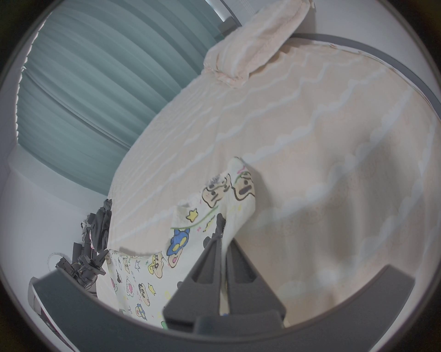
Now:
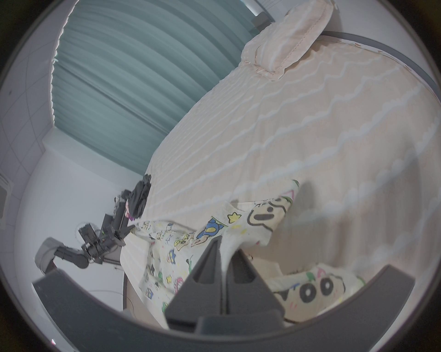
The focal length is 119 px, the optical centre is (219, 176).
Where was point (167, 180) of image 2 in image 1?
[124, 211]
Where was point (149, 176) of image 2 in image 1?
[110, 201]
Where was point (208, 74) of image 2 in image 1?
[170, 84]
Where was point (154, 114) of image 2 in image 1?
[114, 128]
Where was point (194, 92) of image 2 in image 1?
[156, 104]
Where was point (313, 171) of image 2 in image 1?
[297, 225]
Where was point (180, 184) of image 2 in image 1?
[135, 219]
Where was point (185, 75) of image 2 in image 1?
[146, 85]
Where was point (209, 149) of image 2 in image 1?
[162, 177]
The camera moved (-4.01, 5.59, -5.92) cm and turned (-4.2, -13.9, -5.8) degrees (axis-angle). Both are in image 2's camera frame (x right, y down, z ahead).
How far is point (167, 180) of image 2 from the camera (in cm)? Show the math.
In image 1: (124, 211)
Lens distortion: too large to triangulate
Depth by eye ≈ 55.7 cm
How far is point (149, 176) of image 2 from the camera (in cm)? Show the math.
In image 1: (110, 201)
Lens distortion: too large to triangulate
Depth by eye ≈ 93.5 cm
